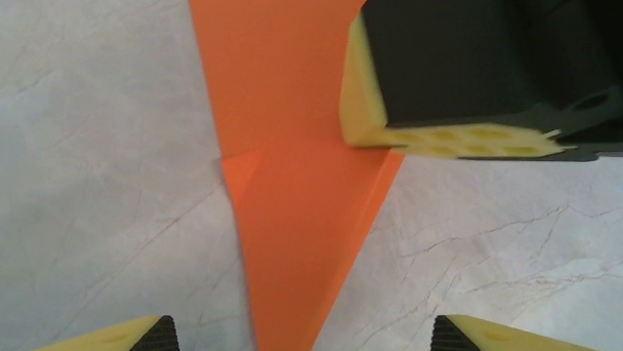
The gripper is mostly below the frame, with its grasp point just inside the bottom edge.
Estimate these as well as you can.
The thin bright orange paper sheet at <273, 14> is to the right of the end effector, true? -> No.
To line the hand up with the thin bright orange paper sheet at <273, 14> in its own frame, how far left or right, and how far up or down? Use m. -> Left 0.013 metres / up 0.062 metres.
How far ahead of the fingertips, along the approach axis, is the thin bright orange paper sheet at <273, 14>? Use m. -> About 0.135 metres.
